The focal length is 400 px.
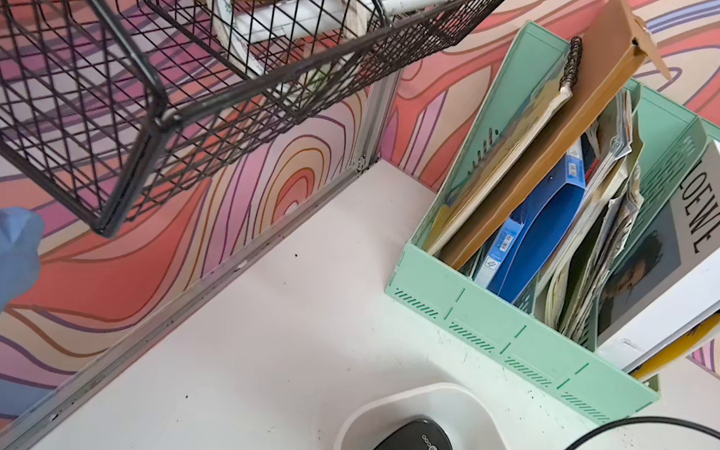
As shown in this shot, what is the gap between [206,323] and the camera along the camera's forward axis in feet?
1.391

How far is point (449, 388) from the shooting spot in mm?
383

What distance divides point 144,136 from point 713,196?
0.471 m

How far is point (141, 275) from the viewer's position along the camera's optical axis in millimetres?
424

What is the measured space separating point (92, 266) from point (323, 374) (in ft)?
0.737

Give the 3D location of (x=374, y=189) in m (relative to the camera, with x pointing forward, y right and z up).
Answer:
(0.653, 0.027, 0.051)

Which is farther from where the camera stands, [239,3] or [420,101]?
[420,101]

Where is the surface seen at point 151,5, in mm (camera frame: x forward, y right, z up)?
(269, -123, 121)

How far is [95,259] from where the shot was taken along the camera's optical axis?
36.6 centimetres

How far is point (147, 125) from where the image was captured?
11.0 centimetres

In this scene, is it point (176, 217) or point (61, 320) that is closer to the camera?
point (61, 320)

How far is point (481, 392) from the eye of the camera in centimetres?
43.7

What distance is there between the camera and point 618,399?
1.335 feet

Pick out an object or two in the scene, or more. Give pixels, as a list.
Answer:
- storage box (345, 442)

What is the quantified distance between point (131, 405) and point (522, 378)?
16.36 inches

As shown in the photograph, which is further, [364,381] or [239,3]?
[364,381]

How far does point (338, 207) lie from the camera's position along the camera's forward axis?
0.597 metres

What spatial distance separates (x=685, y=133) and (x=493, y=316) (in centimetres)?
33.1
